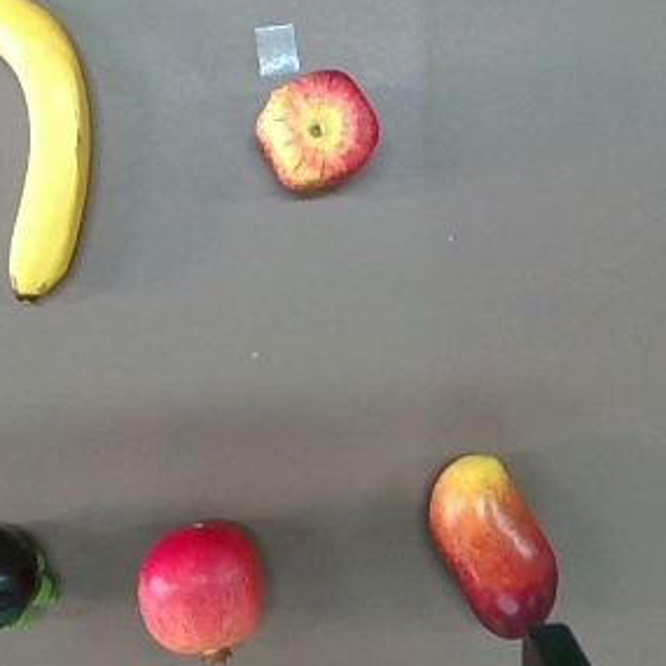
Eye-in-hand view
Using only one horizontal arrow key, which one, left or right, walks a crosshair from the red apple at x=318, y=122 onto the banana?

left

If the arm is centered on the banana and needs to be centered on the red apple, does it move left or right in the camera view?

right

